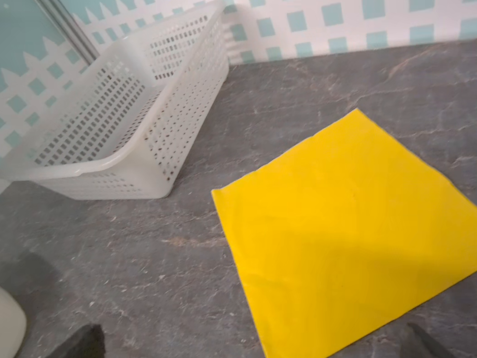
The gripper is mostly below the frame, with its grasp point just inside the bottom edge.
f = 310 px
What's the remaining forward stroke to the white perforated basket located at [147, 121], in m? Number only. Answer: 0.263
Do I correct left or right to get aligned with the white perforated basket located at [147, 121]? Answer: left
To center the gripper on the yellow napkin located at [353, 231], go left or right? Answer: right
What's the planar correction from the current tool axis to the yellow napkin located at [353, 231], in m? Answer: 0.094 right, 0.079 down
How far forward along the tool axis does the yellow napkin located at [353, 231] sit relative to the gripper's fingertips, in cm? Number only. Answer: 15.7
